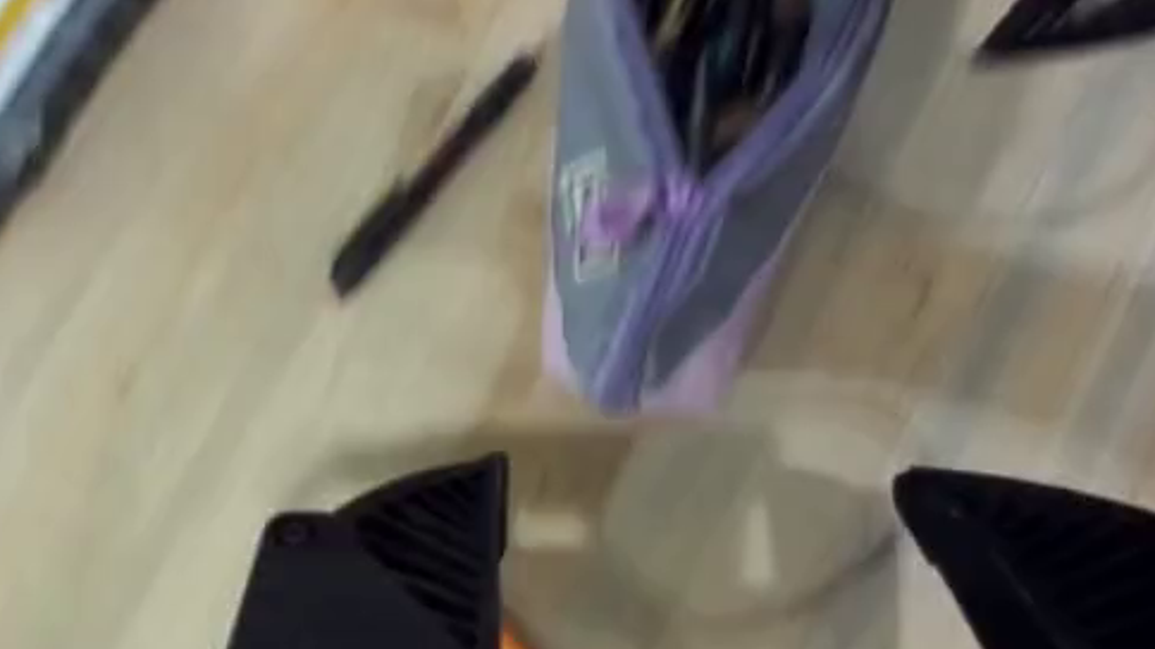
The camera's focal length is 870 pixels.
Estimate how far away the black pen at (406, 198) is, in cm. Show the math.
Real size ≈ 12.6 cm
Edges: (334, 283), (531, 53)
Size in the image = √((531 - 334)² + (283 - 53)²) = 303 px
Distance from the camera = focal length × real size / size in the image = 870 × 12.6 / 303 = 36.2 cm
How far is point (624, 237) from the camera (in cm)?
27.8
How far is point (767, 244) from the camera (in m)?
0.308
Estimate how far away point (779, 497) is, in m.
0.338
